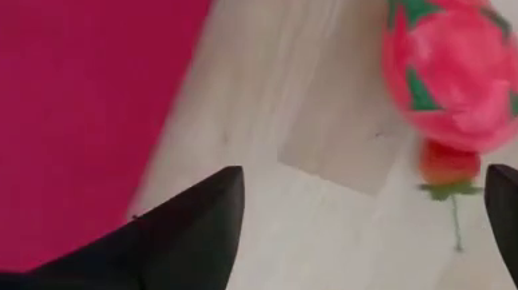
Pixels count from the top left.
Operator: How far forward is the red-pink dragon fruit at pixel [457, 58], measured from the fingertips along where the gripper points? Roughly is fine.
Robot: About 4 cm.
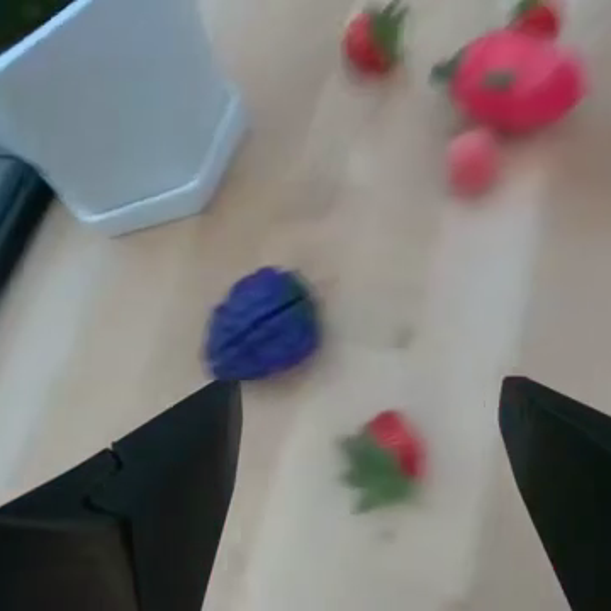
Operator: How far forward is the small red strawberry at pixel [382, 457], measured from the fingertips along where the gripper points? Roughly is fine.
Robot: About 9 cm.
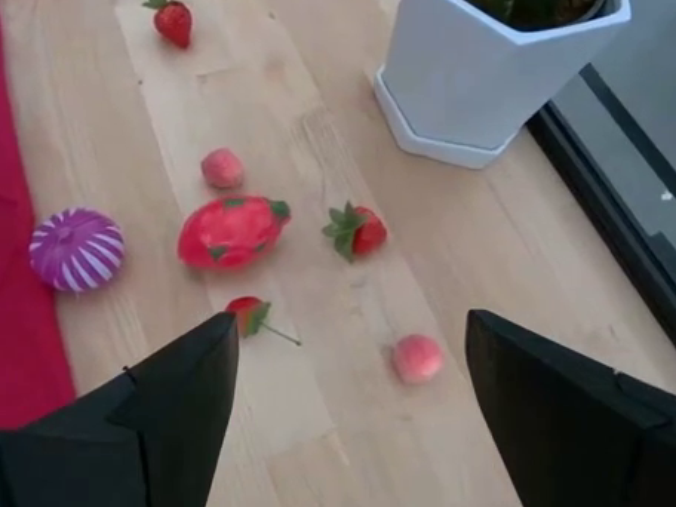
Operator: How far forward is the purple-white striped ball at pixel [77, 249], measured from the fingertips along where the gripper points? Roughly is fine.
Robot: About 17 cm.
